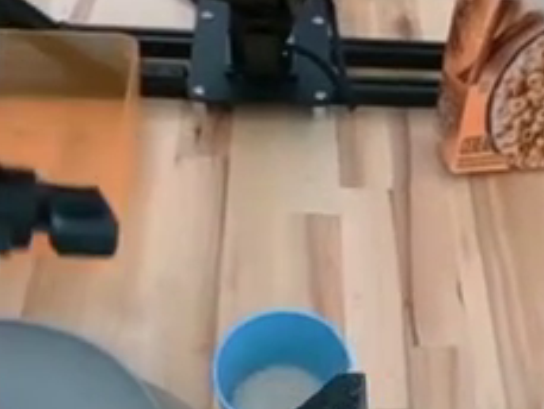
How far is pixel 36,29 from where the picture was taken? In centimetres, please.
68.3 centimetres

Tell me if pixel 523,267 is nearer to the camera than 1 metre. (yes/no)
yes

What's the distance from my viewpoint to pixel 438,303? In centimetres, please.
58.0 centimetres

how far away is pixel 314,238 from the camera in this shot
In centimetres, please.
62.1 centimetres

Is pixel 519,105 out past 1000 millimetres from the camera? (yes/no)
no

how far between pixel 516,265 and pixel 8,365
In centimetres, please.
38.3 centimetres

